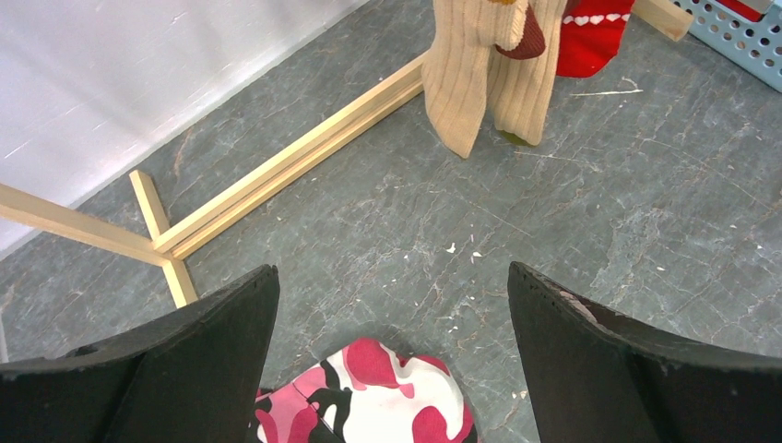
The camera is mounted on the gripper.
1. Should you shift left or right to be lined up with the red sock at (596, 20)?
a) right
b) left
a) right
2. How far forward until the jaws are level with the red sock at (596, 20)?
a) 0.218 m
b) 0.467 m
a) 0.218 m
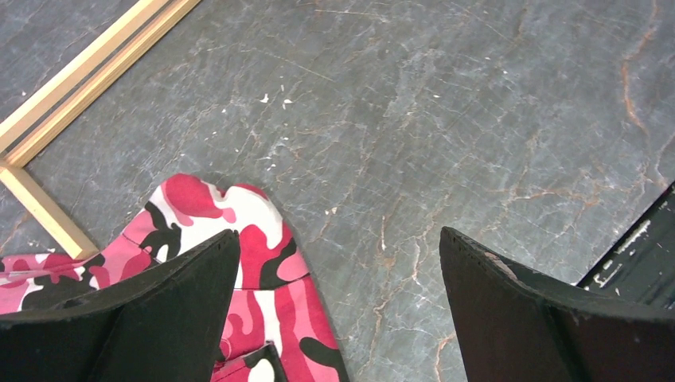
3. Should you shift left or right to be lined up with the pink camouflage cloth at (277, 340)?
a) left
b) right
a) left
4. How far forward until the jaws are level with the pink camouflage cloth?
0.009 m
